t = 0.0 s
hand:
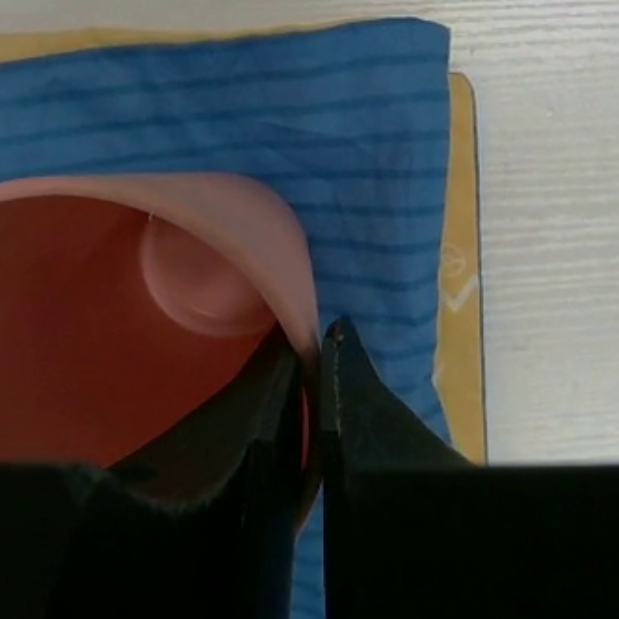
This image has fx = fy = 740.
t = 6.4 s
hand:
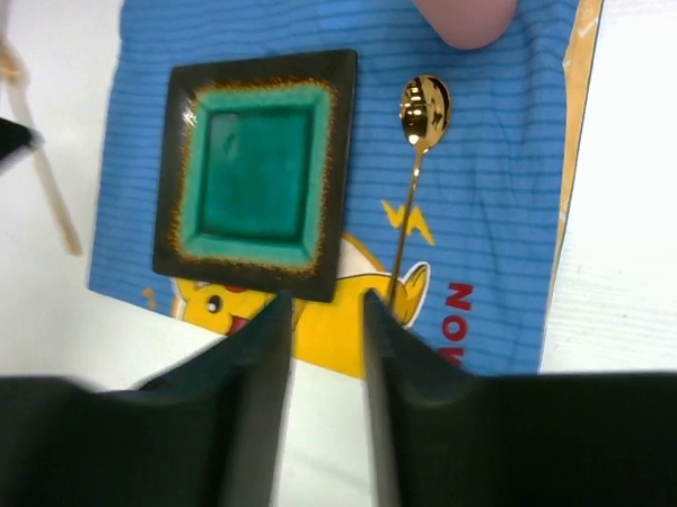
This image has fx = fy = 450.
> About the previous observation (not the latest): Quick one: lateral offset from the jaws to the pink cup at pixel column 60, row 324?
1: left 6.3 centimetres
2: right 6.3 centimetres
1
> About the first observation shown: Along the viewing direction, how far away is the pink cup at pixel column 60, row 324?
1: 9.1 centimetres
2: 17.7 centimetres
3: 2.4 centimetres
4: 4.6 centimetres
2
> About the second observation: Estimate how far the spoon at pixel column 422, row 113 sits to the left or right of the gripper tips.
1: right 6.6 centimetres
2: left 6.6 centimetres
1
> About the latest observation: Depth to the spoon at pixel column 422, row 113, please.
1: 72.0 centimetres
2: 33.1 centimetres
2
